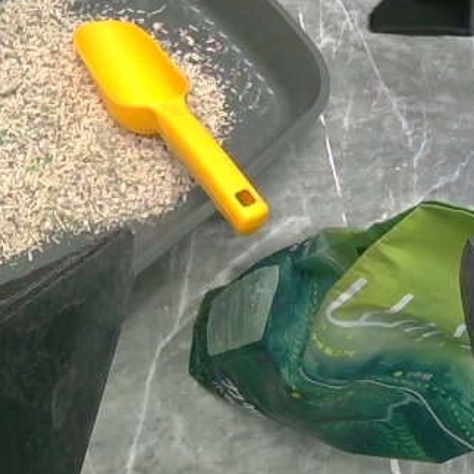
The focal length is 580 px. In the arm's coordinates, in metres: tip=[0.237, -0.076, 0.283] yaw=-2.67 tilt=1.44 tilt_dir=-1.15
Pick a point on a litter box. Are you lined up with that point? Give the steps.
Litter box: at (291, 57)
Going straight down, the gripper lands at: (133, 410)
Gap right in the image ≈ 0.075 m
Gap up in the image ≈ 0.286 m
Image right, in the arm's axes = (cos(yaw), sin(yaw)) = (cos(-2.67), sin(-2.67)) = (-0.891, -0.454)
Image up, in the arm's axes = (-sin(yaw), cos(yaw)) = (0.454, -0.891)
Move = gap right * image right + gap up * image up = 0.075 * (-0.891, -0.454) + 0.286 * (0.454, -0.891) = (0.063, -0.289) m
Target = tip + move = (0.237, -0.076) + (0.063, -0.289) = (0.300, -0.365) m
Length of the move = sqrt(0.063^2 + (-0.289)^2) = 0.296 m
Lined up (within 0.02 m)? 0.296 >= 0.02, so no
